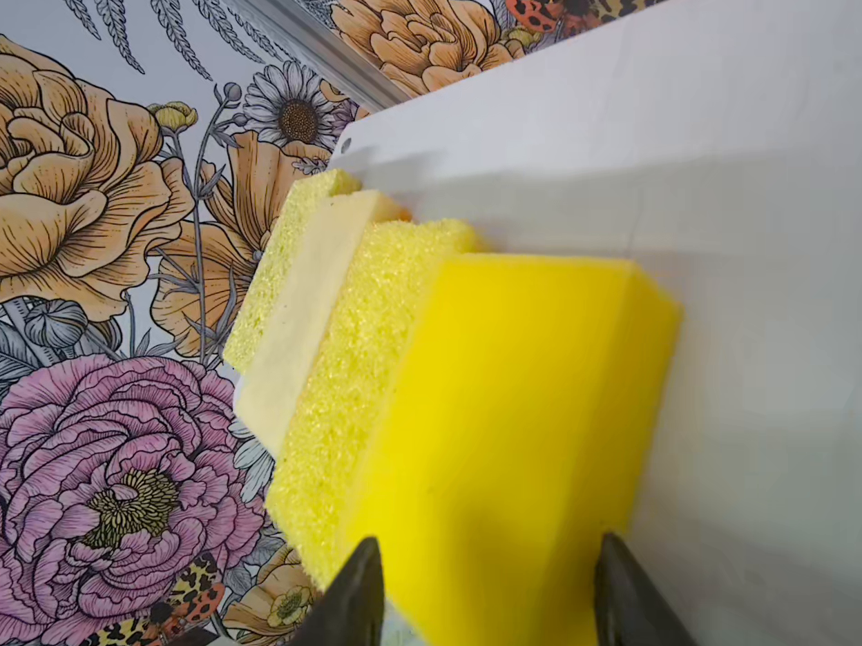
To have a horizontal scan of the image reach the pale yellow sponge at x=249, y=324 only after the golden yellow sponge at x=401, y=255, should it begin at the right or left edge? right
On a centred gripper, which side is a bumper pad against the pale yellow sponge at x=249, y=324 least needed, left or right? right
